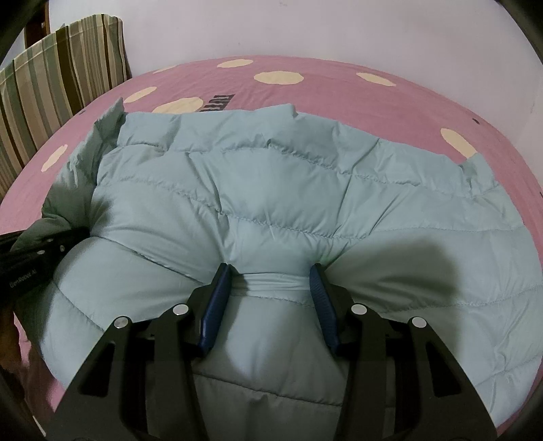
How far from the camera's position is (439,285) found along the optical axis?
95mm

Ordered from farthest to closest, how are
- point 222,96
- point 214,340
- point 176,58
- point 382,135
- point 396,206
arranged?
1. point 176,58
2. point 222,96
3. point 382,135
4. point 396,206
5. point 214,340

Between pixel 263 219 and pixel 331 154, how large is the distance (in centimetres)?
7.1

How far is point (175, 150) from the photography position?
0.16m

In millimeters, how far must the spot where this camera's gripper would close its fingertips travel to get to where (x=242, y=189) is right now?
60

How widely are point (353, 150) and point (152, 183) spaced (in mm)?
153

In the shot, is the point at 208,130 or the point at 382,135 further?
the point at 382,135

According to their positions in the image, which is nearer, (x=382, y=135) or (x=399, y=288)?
(x=399, y=288)

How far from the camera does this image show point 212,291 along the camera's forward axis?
8.6 cm

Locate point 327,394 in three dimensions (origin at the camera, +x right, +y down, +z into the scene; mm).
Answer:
(23, 72, 64)

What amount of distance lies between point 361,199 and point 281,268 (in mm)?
70

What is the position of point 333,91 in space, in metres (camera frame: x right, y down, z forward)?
(0.118, -0.246, 0.328)

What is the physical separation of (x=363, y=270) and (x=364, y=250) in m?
0.01

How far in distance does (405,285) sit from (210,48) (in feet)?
2.99

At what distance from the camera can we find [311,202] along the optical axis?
126mm

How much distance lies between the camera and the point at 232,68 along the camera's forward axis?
17.67 inches

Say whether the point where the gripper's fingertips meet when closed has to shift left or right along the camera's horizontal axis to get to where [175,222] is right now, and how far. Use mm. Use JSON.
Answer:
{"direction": "left", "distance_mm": 61}

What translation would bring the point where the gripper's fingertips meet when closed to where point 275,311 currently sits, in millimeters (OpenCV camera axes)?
(1, 8, -32)

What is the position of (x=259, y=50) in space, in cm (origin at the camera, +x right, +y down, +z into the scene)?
(-4.3, -61.0, 56.2)

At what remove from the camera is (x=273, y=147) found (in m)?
0.14

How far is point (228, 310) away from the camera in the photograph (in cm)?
9.6

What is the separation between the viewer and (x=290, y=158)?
138 millimetres

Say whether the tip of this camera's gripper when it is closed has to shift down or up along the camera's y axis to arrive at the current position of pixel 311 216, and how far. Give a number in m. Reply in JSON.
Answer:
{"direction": "up", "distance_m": 0.040}

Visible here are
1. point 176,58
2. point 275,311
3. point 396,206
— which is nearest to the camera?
point 275,311

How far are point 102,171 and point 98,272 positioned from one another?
10.6 centimetres

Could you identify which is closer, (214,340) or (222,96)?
(214,340)

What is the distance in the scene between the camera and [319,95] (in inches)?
12.26
